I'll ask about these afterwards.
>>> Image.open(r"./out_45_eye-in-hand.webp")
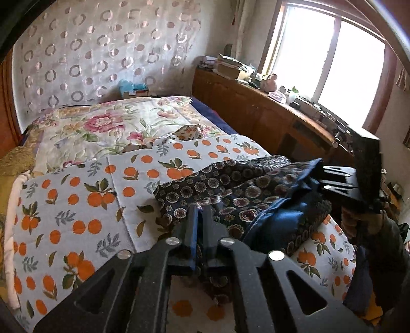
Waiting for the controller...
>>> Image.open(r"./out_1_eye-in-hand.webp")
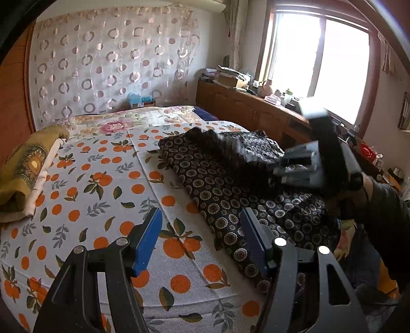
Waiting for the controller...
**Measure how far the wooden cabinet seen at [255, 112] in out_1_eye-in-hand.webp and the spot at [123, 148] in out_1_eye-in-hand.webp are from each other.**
150.0 centimeters

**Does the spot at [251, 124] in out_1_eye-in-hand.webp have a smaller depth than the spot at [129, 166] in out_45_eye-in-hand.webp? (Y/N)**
N

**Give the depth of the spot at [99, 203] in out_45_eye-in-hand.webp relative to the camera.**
18.7 centimeters

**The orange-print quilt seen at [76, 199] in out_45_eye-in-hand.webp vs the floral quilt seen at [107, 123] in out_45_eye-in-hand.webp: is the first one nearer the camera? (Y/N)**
Y

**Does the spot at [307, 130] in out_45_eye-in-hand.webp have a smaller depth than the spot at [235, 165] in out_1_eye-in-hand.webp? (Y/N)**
N

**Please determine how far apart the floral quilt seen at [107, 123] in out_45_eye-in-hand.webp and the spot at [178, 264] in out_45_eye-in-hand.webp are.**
94.6 centimeters

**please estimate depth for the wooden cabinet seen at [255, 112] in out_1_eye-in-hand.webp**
148.8 centimeters

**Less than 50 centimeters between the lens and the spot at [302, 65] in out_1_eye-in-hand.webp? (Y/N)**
N

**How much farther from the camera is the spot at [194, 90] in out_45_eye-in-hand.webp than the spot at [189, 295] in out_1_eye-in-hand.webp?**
188.2 centimeters

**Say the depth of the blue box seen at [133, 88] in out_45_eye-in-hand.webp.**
148.8 centimeters

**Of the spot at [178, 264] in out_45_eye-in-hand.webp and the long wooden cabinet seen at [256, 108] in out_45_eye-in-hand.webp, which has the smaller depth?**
The spot at [178, 264] in out_45_eye-in-hand.webp

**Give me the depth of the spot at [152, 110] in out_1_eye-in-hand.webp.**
129.0 centimeters

